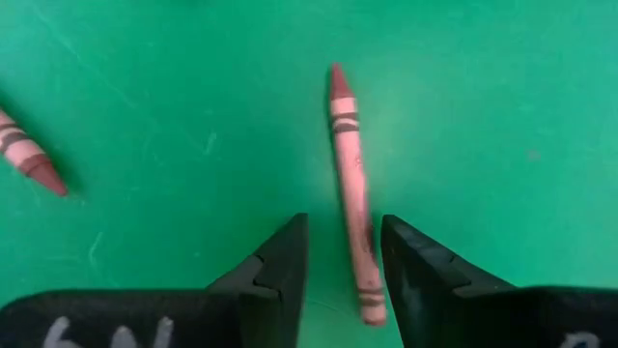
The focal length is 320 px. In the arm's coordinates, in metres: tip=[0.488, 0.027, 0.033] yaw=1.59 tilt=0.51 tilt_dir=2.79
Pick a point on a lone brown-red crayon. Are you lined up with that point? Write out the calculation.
Lone brown-red crayon: pixel (350, 184)
Going straight down, the gripper lands at: (337, 228)
Gap right in the image ≈ 0.002 m
Gap up in the image ≈ 0.016 m
Image right, in the arm's axes = (cos(yaw), sin(yaw)) = (cos(1.59), sin(1.59)) = (-0.019, 1.000)
Image up, in the arm's axes = (-sin(yaw), cos(yaw)) = (-1.000, -0.019)
Move = gap right × image right + gap up × image up = 0.002 × (-0.019, 1.000) + 0.016 × (-1.000, -0.019) = (-0.016, 0.002) m
Target = tip + move = (0.488, 0.027) + (-0.016, 0.002) = (0.472, 0.029) m
Length of the move = √((-0.016)² + 0.002²) = 0.016 m
Lined up (within 0.02 m)? 0.016 < 0.02, so yes
